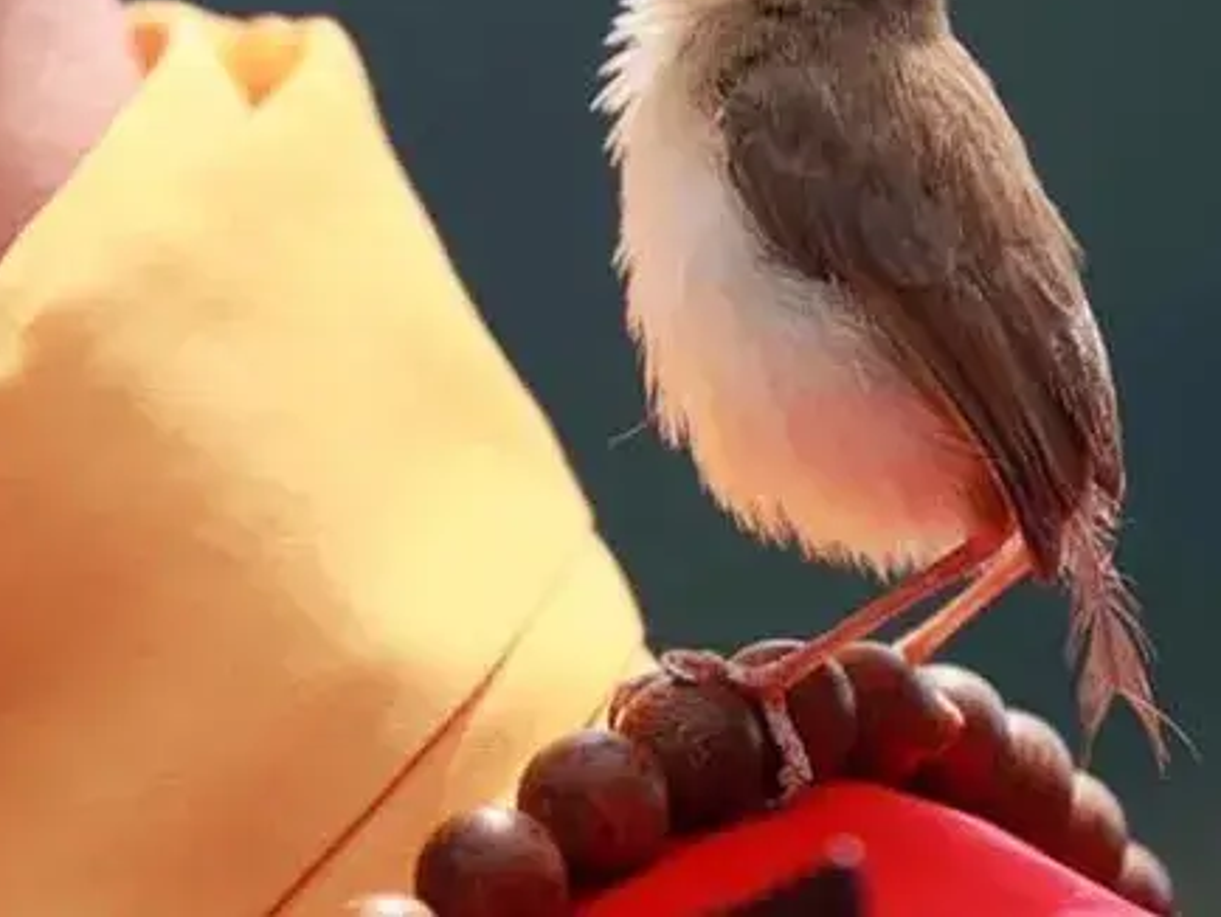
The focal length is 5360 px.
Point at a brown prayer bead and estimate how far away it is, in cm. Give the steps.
Position in the image: (701, 749)
Endpoints: (651, 682), (746, 814)
Apparent size = sqrt((746 - 651)**2 + (814 - 682)**2) = 163 px
True size ~ 1.4 cm
Depth = focal length * true size / apparent size = 5360 * 1.4 / 163 = 46.0 cm
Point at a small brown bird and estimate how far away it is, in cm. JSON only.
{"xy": [848, 234], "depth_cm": 46.1}
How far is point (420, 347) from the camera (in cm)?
49.9
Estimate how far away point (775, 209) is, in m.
0.464
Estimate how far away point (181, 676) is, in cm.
46.4
